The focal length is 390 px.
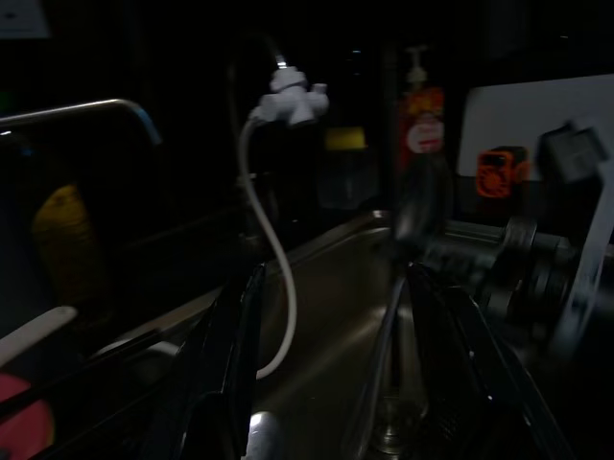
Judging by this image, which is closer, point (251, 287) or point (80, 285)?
point (251, 287)

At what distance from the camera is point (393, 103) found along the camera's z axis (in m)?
0.718

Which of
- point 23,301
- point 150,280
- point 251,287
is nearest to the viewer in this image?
point 251,287

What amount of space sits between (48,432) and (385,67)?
2.341 feet

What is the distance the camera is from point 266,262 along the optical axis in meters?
0.584

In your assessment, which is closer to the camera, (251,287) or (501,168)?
(251,287)

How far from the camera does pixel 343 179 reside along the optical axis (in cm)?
71.5

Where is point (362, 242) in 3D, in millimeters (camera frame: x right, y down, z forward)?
(100, 17, 694)

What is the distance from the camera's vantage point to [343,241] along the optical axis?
673mm

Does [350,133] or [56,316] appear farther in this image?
[350,133]

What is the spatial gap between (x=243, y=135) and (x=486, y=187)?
47.2 cm

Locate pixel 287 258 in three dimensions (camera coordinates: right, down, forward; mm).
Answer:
(-31, 39, 605)

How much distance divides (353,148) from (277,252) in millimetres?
263

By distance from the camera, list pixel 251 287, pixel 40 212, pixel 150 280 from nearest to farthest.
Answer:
1. pixel 251 287
2. pixel 40 212
3. pixel 150 280

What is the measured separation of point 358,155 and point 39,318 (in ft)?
1.832

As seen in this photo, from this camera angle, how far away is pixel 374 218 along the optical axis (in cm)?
74.0

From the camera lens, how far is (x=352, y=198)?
29.05 inches

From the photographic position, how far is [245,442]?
0.246ft

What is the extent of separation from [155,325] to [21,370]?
18.6 cm

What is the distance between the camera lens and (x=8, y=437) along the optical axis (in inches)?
7.46

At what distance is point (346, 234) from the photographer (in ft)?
2.250

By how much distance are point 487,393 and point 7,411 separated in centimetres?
23.6

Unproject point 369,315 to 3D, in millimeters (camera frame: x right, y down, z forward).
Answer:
(119, 156, 724)
